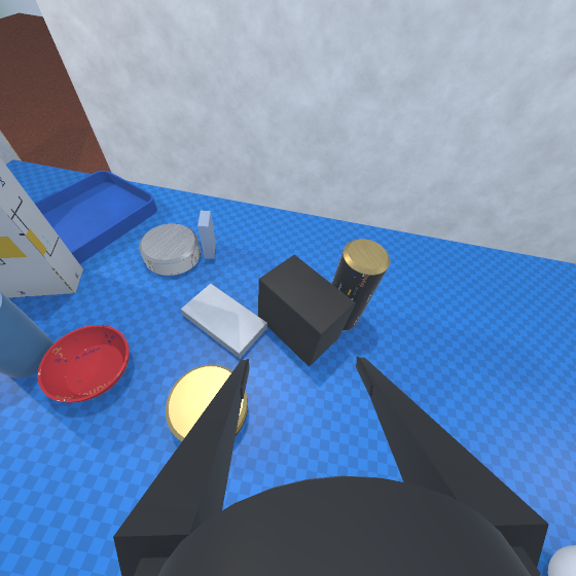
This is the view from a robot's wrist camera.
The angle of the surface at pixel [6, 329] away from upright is 2°.
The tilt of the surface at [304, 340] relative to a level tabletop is 90°.
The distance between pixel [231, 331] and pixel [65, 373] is 198 mm.
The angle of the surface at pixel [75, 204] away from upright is 89°.
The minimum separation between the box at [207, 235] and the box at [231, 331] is 63 mm.
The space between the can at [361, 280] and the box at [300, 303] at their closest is 4 mm.
